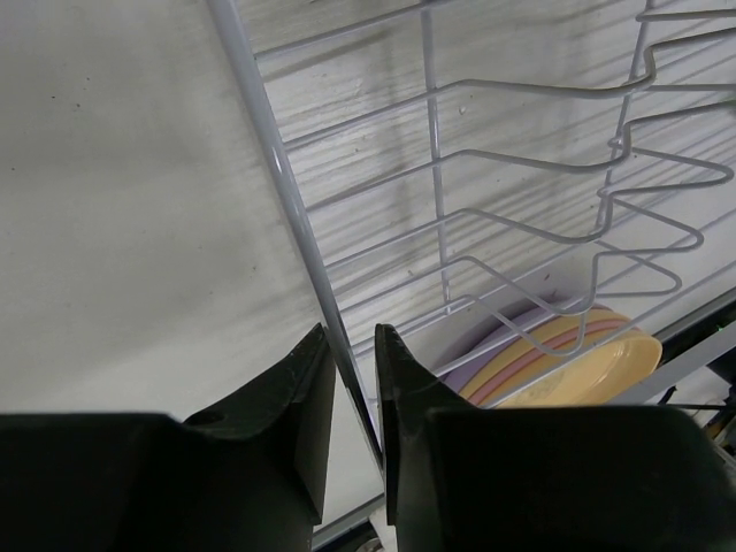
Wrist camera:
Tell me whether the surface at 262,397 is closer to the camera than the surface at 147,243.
yes
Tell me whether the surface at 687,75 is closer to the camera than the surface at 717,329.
yes
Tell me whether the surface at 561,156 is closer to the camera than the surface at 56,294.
no
